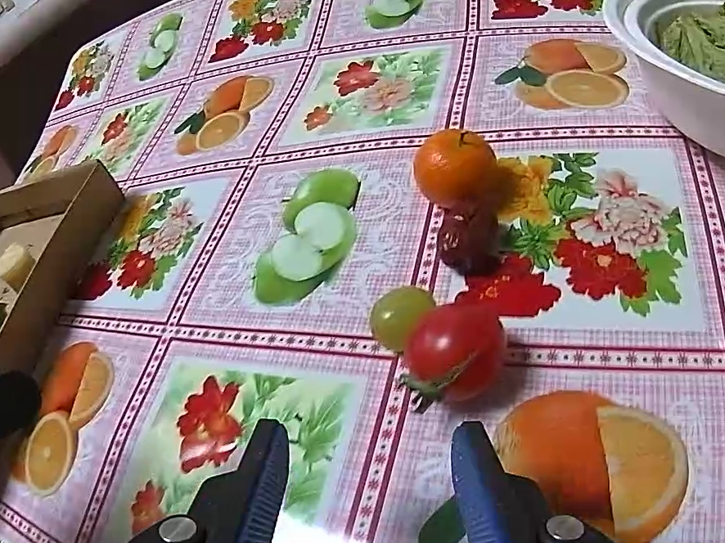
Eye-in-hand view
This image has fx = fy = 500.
The red tomato @ (455, 345) has a width of 3.3 cm.
Checking the shallow brown cardboard tray @ (82, 200) against the red tomato @ (455, 345), the farther from the camera turns out to be the shallow brown cardboard tray.
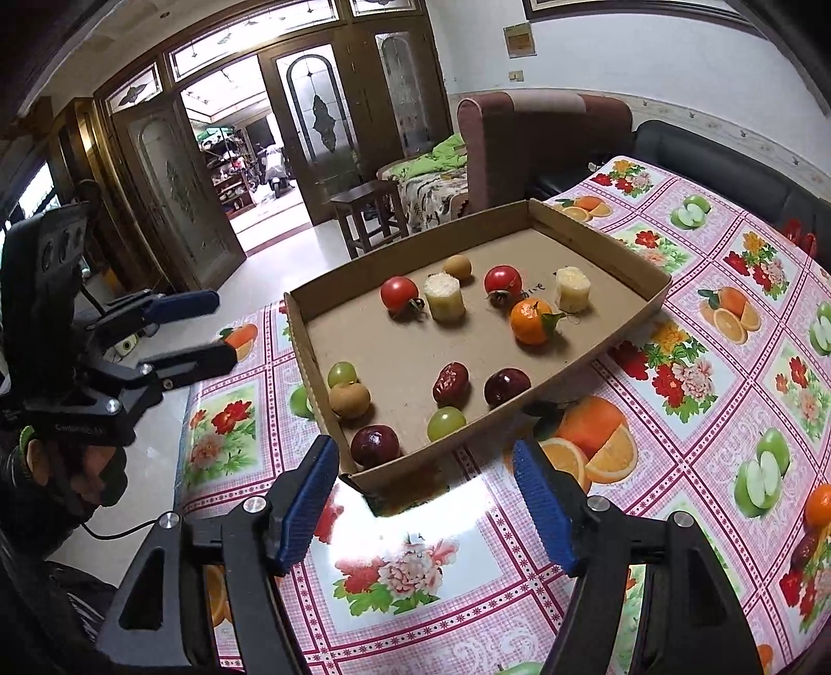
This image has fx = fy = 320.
Checking the shallow brown cardboard tray @ (338, 320) against the dark fruit @ (509, 383), the farther from the camera turns out to be the shallow brown cardboard tray.
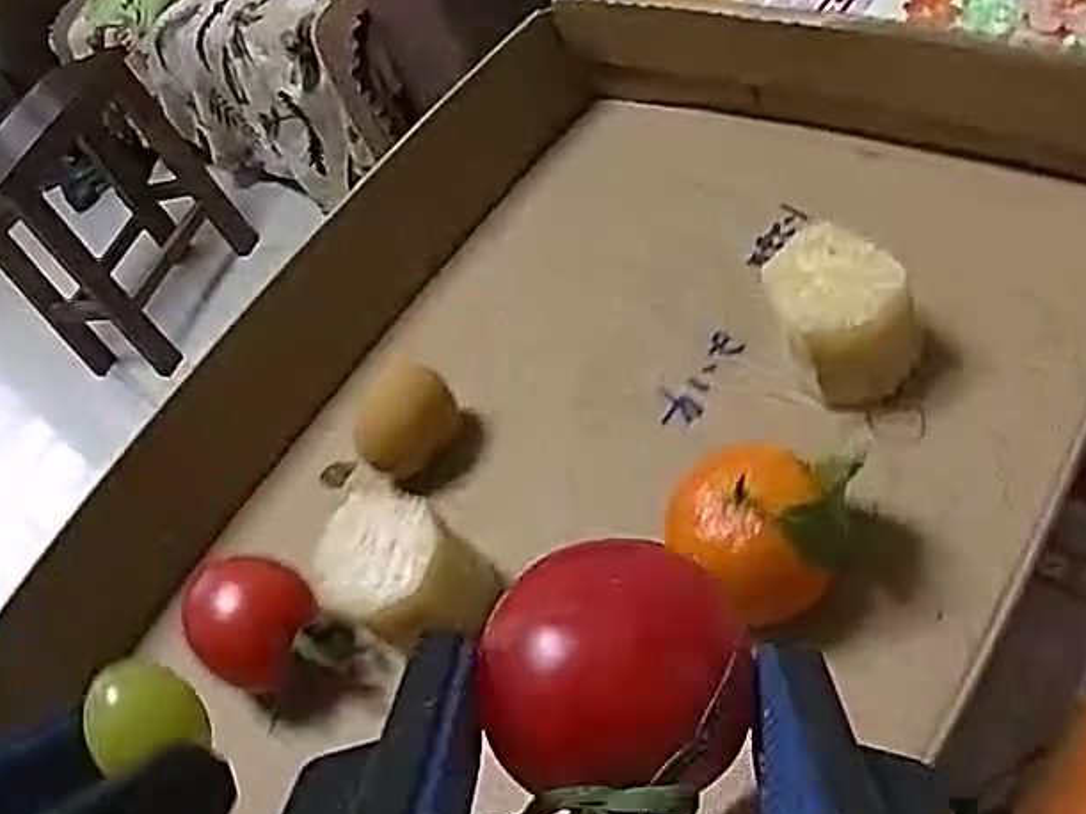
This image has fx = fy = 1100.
Checking the red tomato @ (614, 647) against the shallow brown cardboard tray @ (564, 230), the farther from the camera turns out to be the shallow brown cardboard tray.
